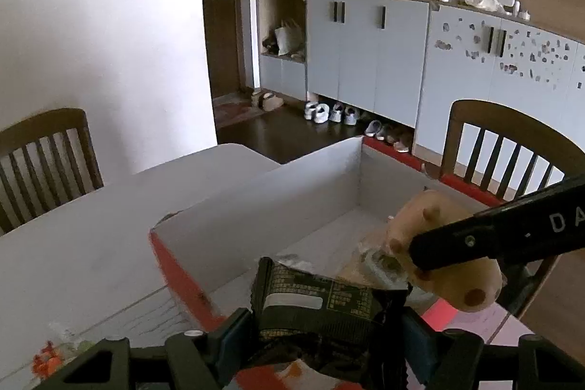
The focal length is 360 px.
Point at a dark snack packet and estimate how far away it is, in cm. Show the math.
Pixel: (342, 328)
Edge pixels: (322, 373), (344, 282)
Span in the image = sqrt((344 - 322)^2 + (373 - 282)^2) = 94 px
True span: about 3.8 cm
Distance from the camera = focal length * true span / span in the image = 360 * 3.8 / 94 = 14.6 cm
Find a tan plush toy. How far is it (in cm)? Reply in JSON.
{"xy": [469, 287], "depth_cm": 17.0}
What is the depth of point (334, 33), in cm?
214.7
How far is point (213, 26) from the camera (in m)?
2.551
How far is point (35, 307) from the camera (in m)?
0.329
